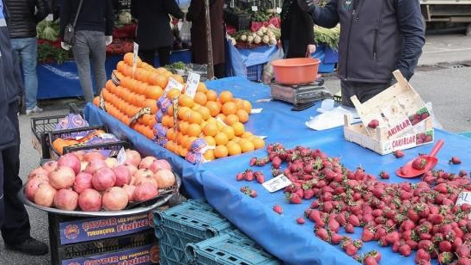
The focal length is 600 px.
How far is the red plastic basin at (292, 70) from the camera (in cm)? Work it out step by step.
Opposite edges: (272, 72), (318, 70)
True size ≈ 35.5 cm
Size in pixels = √((318 − 272)² + (72 − 70)²) = 46 px
Depth = focal length × true size ÷ size in pixels = 600 × 35.5 ÷ 46 = 463.0 cm
